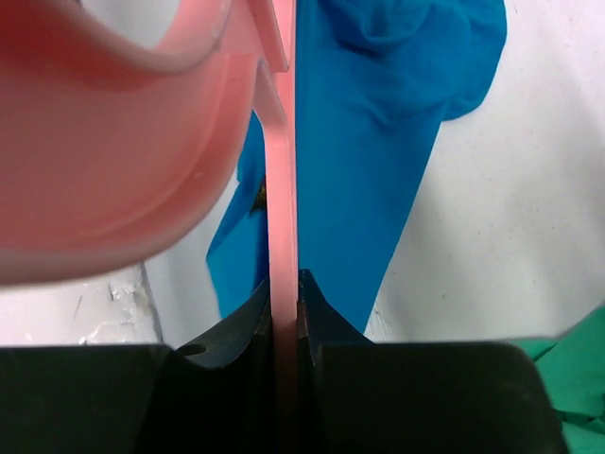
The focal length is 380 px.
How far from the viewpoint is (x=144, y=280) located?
30.4 centimetres

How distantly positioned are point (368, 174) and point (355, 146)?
2.8 centimetres

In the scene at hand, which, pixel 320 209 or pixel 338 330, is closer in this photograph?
pixel 338 330

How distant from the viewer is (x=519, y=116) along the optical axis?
36.8cm

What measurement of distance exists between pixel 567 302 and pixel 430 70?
25.2 centimetres

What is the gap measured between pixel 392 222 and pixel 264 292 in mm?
240

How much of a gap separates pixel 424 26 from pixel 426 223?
19.5 cm

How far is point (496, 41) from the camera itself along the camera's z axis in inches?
14.77

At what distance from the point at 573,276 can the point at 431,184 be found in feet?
0.524

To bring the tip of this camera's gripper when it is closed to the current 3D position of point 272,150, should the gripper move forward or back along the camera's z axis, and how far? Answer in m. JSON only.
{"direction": "back", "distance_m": 0.038}

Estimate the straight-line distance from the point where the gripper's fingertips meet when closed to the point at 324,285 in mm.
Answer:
169

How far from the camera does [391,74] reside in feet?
1.151

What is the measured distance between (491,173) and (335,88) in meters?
0.169

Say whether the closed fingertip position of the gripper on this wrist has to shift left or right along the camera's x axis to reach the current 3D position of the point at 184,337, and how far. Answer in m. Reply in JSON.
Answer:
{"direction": "left", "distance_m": 0.091}

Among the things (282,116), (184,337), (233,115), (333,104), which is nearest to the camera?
(233,115)

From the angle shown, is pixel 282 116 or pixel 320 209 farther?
pixel 320 209

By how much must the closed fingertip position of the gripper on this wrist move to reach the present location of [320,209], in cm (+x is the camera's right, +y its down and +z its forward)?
(2.0, -3.7, 17.7)

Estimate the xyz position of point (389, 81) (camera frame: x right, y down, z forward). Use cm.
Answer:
(8.0, -13.9, 34.9)

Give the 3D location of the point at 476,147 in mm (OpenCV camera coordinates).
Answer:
(166, -80, 358)

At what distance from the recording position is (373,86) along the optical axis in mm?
348

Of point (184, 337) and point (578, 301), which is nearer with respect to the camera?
point (184, 337)

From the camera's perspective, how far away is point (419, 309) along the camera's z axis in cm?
32.6

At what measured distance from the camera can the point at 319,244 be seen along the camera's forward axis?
32.0 centimetres

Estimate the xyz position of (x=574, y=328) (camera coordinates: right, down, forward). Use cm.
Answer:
(24.6, 9.0, 33.7)

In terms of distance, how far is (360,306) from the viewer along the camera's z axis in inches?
12.47

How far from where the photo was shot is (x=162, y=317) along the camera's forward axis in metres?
0.301

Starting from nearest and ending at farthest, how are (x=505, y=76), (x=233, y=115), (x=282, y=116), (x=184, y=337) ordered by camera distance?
(x=233, y=115) → (x=282, y=116) → (x=184, y=337) → (x=505, y=76)
